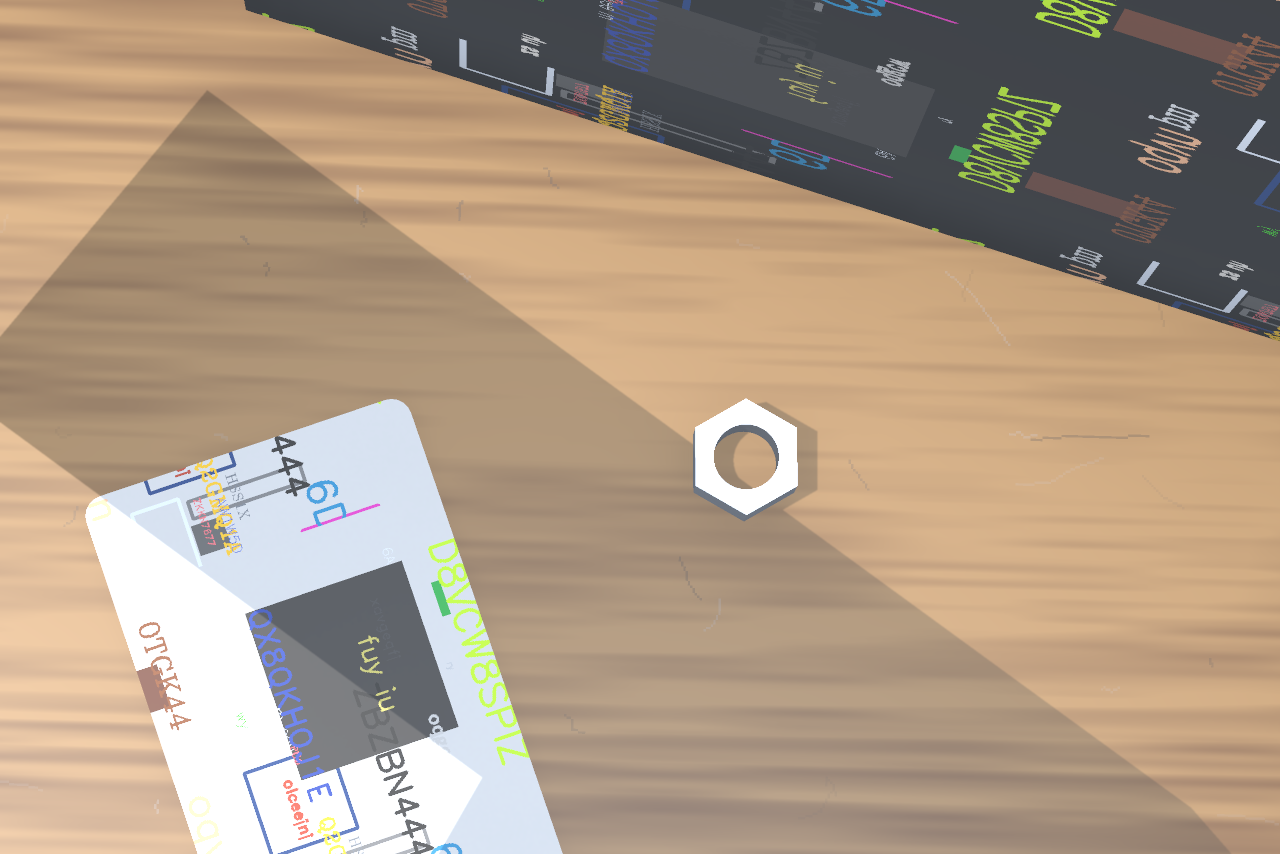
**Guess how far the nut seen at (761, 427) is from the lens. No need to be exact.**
34 in

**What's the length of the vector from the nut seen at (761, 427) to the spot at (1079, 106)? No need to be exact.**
5 in

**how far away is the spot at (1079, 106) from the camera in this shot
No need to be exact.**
30 in

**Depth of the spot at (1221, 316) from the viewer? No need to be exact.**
34 in

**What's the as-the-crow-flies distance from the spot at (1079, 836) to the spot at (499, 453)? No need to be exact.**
4 in

